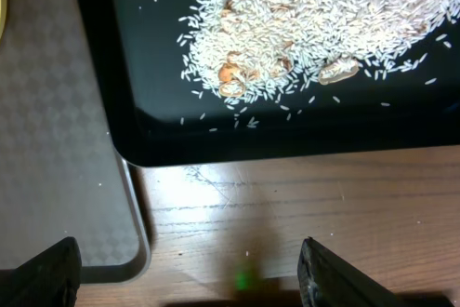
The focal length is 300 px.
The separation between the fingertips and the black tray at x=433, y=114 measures two hundred thirty-seven millimetres.
